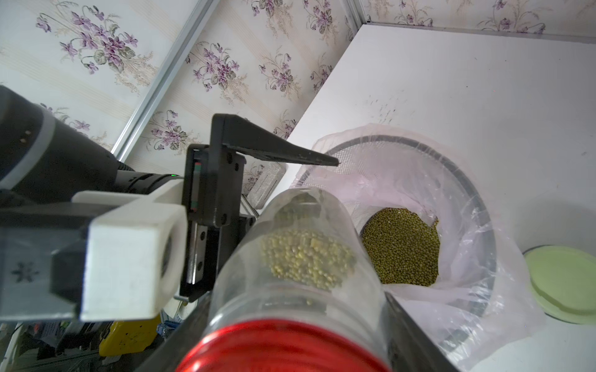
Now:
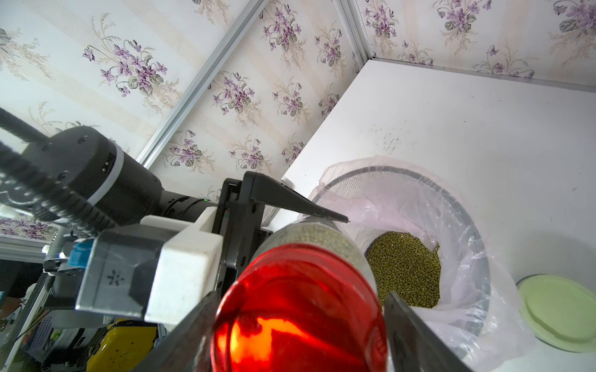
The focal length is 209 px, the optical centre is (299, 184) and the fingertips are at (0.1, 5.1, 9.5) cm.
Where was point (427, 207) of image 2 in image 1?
[426, 179]
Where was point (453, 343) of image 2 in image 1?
[454, 324]
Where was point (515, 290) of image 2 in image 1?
[524, 266]
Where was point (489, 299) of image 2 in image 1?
[494, 276]
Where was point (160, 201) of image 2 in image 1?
[117, 180]
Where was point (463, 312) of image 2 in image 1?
[465, 292]
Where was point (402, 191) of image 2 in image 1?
[398, 162]
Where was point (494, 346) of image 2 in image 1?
[498, 327]
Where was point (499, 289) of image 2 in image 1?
[506, 265]
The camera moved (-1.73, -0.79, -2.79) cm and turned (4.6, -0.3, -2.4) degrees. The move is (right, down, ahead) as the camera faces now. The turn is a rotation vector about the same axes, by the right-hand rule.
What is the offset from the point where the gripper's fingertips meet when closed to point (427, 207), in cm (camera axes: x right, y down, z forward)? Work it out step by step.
Match in image 1: (426, 179)
Lens distortion: small
With the camera's turn undone = (426, 179) rotated by (-4.6, 0.3, 2.4) degrees = (428, 201)
Disparity in y = 201 − 207 = -6 px, too small to triangulate
Depth by eye ≈ 26.6 cm
Right of the camera = (x − centre x) × depth / focal length = (427 − 299) × 26.6 / 209 = 16.3 cm
Down from the camera = (y − centre y) × depth / focal length = (207 − 184) × 26.6 / 209 = 2.9 cm
From the fingertips = (right, down, depth) − fingertips = (16.3, 2.9, 26.6) − (0.1, 5.1, 9.5) = (16.2, -2.2, 17.1) cm
Between the fingers? no
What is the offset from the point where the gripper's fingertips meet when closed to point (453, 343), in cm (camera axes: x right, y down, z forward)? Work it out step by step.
Match in image 1: (454, 324)
Lens distortion: small, but non-square pixels can throw off triangulation
Depth by eye ≈ 18.7 cm
Right of the camera ≈ 13.8 cm
Down from the camera ≈ 13.3 cm
From the fingertips = (right, down, depth) − fingertips = (13.8, 13.3, 18.7) − (0.1, 5.1, 9.5) = (13.7, 8.2, 9.2) cm
Between the fingers? no
